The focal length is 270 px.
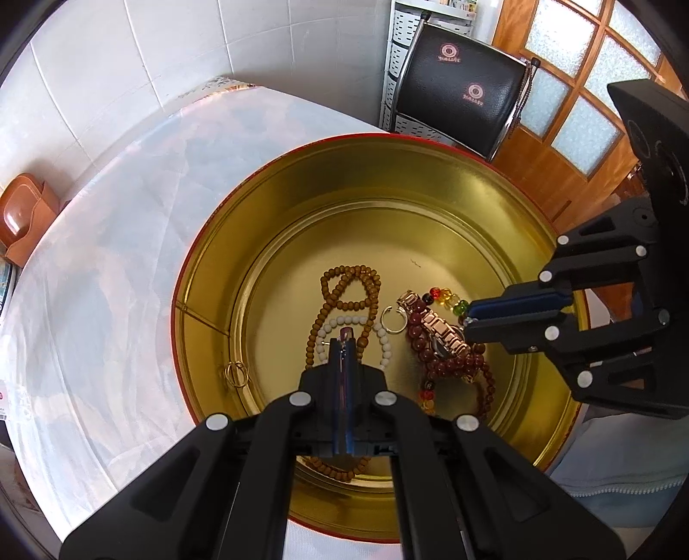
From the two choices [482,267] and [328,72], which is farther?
[328,72]

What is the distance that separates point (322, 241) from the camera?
0.235 m

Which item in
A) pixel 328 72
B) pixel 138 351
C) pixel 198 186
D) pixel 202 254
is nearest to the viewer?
pixel 202 254

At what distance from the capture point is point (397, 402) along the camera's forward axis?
77 millimetres

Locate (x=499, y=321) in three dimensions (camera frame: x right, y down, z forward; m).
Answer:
(0.078, 0.019, 0.114)

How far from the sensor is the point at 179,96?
1.309 ft

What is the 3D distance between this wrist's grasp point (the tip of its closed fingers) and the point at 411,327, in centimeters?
8.5

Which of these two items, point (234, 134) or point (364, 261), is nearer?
point (364, 261)

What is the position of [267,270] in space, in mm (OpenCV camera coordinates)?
(-65, -11, 223)

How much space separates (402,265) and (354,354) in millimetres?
137

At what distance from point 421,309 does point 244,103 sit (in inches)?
16.60

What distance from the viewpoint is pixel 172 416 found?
17.0cm

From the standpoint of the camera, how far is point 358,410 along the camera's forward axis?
76 mm

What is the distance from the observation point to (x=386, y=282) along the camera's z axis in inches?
8.64

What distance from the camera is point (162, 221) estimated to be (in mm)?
248

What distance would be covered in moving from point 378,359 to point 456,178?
167 millimetres

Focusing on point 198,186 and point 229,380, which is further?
point 198,186

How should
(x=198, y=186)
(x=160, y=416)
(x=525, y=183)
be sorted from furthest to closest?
(x=525, y=183) > (x=198, y=186) > (x=160, y=416)

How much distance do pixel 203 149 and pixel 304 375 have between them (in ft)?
1.143

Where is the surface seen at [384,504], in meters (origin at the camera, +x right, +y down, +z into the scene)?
(0.031, 0.164, 0.142)

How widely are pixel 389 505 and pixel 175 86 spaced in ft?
2.504

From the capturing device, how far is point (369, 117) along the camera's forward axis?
40.72 inches

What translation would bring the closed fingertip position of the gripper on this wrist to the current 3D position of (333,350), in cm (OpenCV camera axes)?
(-0.3, -0.6, -2.1)

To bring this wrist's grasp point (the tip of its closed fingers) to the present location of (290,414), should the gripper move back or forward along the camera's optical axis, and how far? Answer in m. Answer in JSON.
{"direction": "back", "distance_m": 0.060}

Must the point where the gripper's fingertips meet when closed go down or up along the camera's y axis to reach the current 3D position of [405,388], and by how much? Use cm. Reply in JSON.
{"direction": "down", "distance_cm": 4.5}

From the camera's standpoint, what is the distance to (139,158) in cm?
30.0

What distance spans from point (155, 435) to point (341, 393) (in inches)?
8.11
